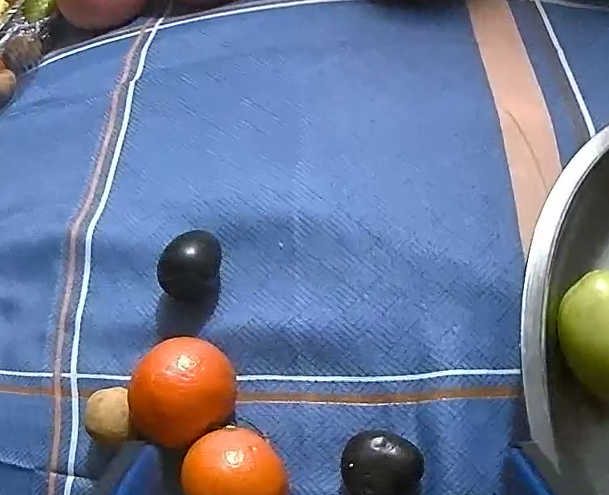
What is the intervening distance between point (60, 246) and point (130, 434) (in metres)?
0.107

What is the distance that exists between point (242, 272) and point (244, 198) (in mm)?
34

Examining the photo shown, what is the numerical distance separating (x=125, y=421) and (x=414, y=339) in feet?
0.352

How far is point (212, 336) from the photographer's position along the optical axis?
18.4cm

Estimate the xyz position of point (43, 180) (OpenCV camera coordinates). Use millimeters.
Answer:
(-143, -41, 243)

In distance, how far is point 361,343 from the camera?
0.172 meters

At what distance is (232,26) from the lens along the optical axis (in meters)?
0.268

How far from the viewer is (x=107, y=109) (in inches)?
10.10

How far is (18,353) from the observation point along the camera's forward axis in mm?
199

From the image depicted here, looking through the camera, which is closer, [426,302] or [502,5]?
[426,302]

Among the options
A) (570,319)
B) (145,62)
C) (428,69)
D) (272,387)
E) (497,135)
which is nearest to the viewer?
(570,319)

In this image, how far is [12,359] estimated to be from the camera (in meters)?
0.198

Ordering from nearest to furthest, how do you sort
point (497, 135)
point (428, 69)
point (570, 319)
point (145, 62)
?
1. point (570, 319)
2. point (497, 135)
3. point (428, 69)
4. point (145, 62)

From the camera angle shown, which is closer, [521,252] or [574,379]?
[574,379]

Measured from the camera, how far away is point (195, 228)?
20.8cm

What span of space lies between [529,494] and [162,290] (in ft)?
0.520

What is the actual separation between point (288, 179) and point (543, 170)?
109 millimetres

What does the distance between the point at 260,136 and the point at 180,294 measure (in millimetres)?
84

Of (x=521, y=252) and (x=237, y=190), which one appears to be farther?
(x=237, y=190)

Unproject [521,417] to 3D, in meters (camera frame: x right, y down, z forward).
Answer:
(0.077, 0.059, 0.154)

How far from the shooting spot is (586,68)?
0.214 m

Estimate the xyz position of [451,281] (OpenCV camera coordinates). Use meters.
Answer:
(0.054, 0.012, 0.176)

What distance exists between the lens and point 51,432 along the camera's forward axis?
17.9 cm
